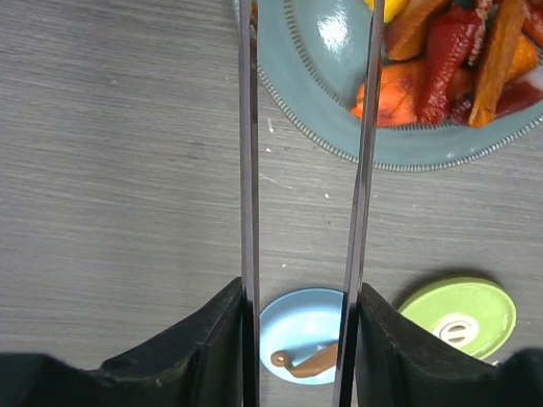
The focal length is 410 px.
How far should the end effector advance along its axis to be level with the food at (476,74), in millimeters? 141 millimetres
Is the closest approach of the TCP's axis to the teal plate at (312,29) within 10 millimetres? no
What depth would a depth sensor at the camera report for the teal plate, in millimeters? 231 millimetres
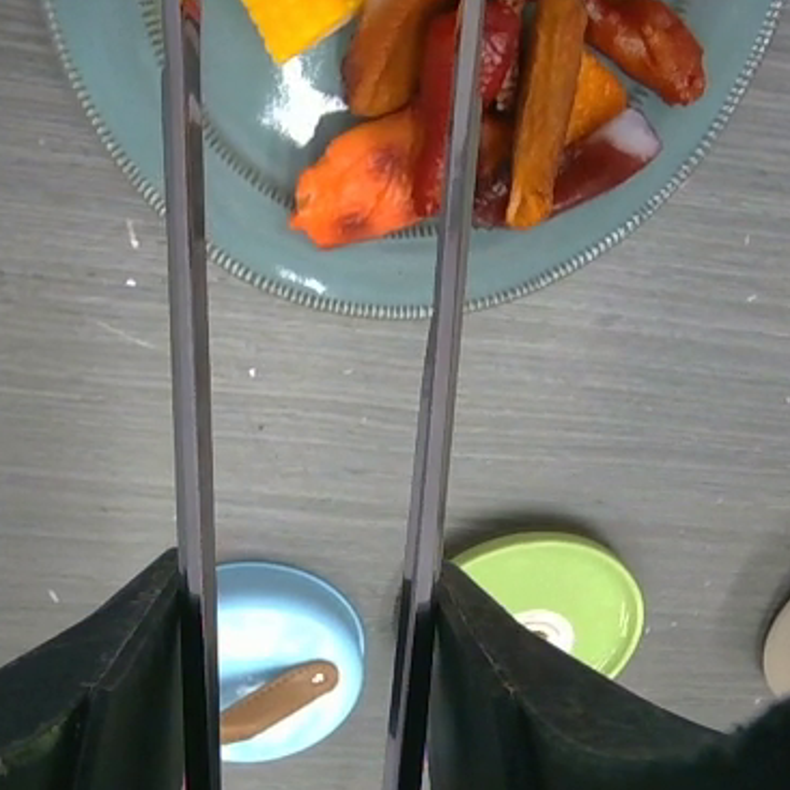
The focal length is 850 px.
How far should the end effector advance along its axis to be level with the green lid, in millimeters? 120 millimetres
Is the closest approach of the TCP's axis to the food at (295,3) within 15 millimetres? no
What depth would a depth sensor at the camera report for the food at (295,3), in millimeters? 224 millimetres
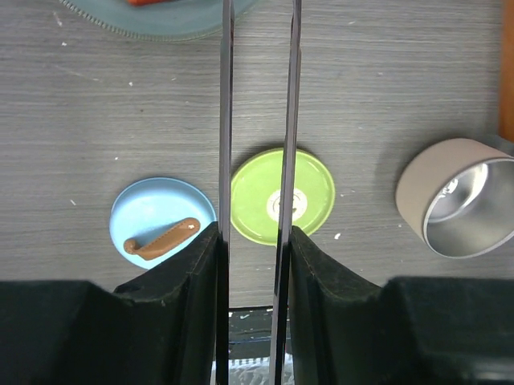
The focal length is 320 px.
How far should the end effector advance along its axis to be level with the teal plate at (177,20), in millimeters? 167 millimetres
